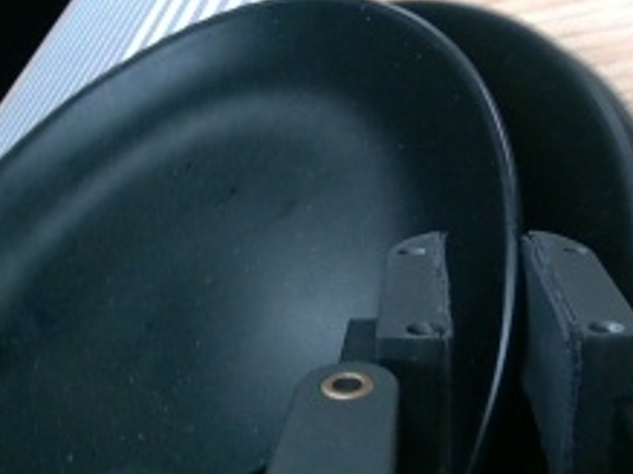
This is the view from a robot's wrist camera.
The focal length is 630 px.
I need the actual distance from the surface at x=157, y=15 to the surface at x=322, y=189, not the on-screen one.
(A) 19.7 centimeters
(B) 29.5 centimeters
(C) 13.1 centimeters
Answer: B
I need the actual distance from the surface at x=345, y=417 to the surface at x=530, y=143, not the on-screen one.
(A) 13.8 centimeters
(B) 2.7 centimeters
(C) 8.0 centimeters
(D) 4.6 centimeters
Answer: C
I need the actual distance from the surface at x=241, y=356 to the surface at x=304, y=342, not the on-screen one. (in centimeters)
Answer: 2.1 centimeters
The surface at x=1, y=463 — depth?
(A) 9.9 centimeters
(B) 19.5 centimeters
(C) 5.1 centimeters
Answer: B
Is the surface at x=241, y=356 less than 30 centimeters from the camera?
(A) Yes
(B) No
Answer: A
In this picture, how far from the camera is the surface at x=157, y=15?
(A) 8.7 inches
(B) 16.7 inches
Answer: B
